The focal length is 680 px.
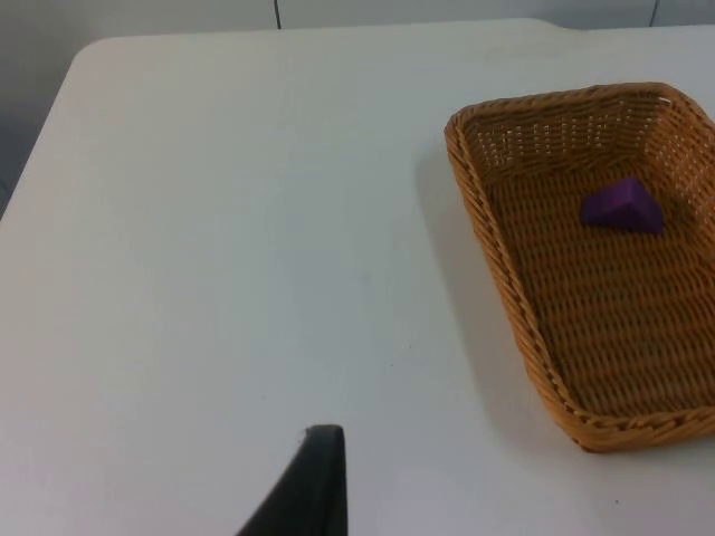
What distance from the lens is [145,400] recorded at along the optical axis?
461 millimetres

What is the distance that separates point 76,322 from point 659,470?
1.336 ft

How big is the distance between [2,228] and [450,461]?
0.41m

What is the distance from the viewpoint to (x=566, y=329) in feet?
1.55

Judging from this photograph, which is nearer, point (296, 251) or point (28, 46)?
point (296, 251)

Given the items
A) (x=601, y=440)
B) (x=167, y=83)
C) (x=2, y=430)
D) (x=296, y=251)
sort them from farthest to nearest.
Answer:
(x=167, y=83)
(x=296, y=251)
(x=2, y=430)
(x=601, y=440)

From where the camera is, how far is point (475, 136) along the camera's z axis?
548 mm

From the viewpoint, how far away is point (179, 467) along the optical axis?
0.43 metres

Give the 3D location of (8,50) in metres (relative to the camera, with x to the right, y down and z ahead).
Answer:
(-0.401, -0.261, 0.783)

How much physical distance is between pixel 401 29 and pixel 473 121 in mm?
261

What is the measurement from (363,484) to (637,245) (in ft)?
0.90

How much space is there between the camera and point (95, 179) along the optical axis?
611 mm

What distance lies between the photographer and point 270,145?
0.63 metres

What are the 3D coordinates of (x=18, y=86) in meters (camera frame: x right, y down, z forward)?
(-0.406, -0.230, 0.819)

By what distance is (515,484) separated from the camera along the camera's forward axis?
413mm

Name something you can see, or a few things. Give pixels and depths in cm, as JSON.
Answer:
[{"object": "block", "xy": [620, 208], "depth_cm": 51.3}]

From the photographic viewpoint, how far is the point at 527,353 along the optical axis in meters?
0.41

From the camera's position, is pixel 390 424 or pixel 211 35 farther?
pixel 211 35
